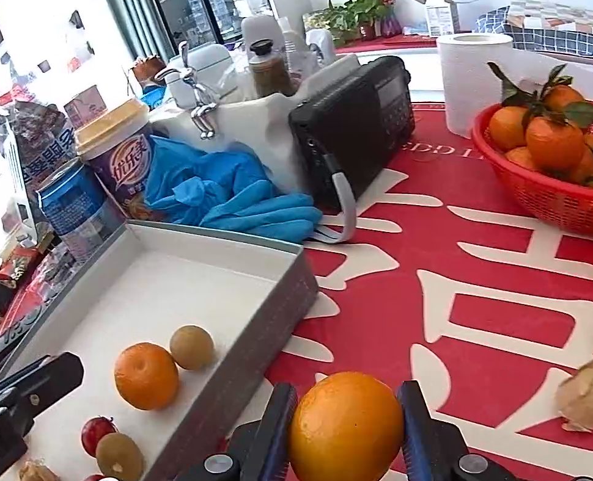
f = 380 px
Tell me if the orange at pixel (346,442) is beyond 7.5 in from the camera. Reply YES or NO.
NO.

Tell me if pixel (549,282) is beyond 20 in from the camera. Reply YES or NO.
NO.

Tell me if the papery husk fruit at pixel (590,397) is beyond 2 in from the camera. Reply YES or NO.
YES.

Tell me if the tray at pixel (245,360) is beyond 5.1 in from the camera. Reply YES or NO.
YES.

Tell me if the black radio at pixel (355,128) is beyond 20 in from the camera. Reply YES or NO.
NO.

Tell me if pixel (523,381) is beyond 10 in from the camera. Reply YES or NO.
NO.

